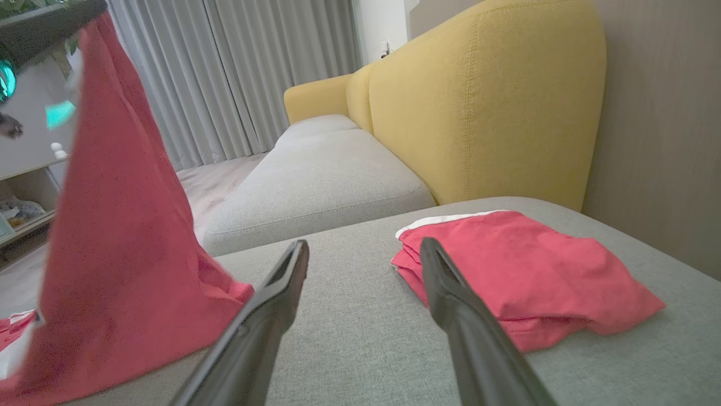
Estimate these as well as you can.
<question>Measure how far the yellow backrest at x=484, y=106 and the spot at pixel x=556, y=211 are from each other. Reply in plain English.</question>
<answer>My estimate is 22.5 cm.</answer>
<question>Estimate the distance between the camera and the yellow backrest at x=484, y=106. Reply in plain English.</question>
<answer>Depth: 49.9 cm.</answer>
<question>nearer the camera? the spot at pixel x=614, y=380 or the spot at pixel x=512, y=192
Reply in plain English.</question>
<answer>It's the spot at pixel x=614, y=380.</answer>
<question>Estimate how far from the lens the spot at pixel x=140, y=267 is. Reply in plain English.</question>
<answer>Around 22.4 cm.</answer>
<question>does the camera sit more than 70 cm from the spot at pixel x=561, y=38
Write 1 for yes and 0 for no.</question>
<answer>0</answer>
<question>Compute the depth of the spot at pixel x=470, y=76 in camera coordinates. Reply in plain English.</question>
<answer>The depth is 49.0 cm.</answer>
